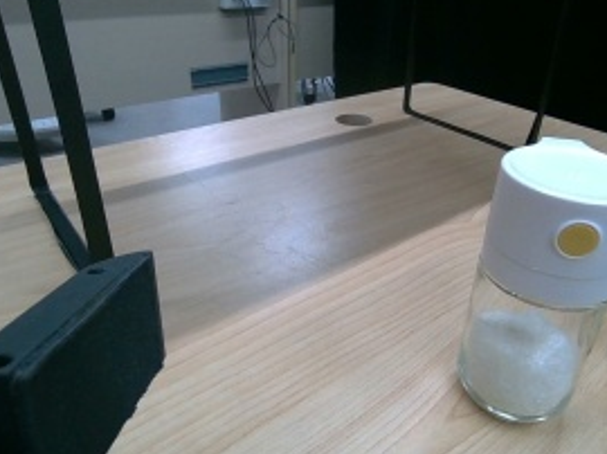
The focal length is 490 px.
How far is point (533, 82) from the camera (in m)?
1.220
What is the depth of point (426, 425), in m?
0.269
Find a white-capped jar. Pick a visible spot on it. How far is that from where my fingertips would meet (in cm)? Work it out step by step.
Where the fingertips would meet: at (378, 272), depth ≈ 11.4 cm
White-capped jar: at (574, 196), depth ≈ 19.0 cm
Ahead = object depth − fingertip depth = 19.0 − 11.4 = 7.6 cm
Right of the fingertips ≈ 8.3 cm
Down from the fingertips ≈ -2.4 cm
Total distance = √(ahead² + right² + down²) = √(7.6² + 8.3² + (-2.4)²) = 11.5 cm
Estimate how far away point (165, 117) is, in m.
2.320
